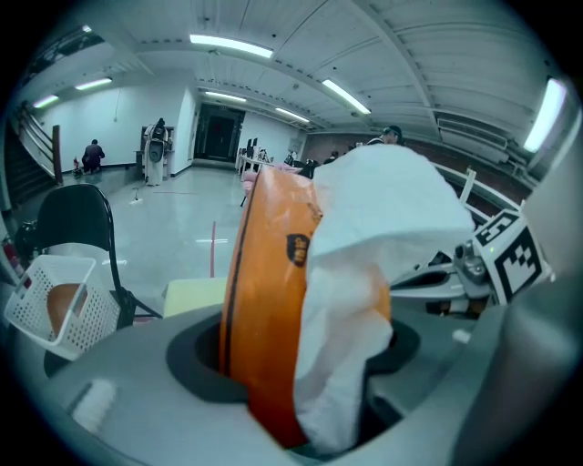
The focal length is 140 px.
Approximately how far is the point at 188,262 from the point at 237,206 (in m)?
1.430

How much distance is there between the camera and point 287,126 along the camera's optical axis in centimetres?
471.3

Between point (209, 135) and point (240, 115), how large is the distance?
1.488m

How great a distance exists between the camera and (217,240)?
1.321 meters

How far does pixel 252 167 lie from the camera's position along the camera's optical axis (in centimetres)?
284.2

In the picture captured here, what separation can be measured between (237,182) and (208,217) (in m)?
2.286

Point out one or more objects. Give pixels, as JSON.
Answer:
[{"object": "orange snack bag", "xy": [268, 308]}, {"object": "white mesh basket", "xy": [56, 305]}]

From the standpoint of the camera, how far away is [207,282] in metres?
0.454

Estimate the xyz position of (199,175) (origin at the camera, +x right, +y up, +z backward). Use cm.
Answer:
(-285.8, 171.0, -337.2)

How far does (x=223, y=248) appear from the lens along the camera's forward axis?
4.139 ft

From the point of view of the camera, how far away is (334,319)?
2.25 inches

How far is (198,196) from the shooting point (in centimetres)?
212.4

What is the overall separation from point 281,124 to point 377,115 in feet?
11.813

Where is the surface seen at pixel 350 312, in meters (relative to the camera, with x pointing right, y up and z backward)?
(0.025, -0.038, -0.057)

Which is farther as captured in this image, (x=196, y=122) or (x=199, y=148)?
(x=199, y=148)

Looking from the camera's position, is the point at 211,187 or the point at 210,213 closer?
the point at 210,213

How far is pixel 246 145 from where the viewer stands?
15.368 feet

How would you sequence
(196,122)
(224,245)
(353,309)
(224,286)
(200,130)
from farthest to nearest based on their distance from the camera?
1. (200,130)
2. (196,122)
3. (224,245)
4. (224,286)
5. (353,309)
